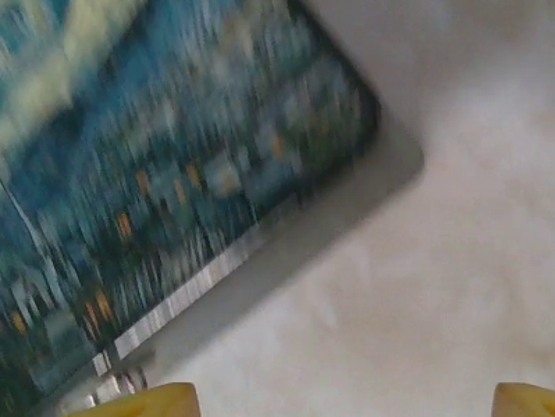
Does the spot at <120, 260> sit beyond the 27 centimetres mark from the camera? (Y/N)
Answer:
N.
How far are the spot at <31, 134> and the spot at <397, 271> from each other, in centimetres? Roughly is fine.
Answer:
14 centimetres.
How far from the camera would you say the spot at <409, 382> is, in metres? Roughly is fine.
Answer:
0.21 metres.
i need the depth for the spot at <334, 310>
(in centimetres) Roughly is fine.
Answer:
22 centimetres.
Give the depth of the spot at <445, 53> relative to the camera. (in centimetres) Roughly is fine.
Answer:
21 centimetres.
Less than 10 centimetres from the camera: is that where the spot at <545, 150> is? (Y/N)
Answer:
N.
